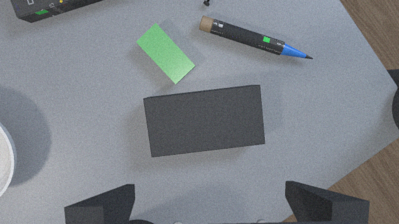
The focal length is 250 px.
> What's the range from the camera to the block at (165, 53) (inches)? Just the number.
10.7
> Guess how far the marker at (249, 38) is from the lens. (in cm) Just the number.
27.0
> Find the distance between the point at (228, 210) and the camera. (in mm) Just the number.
309
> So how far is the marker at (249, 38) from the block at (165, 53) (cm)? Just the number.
9.1
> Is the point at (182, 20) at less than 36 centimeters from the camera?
yes
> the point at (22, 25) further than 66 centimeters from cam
no
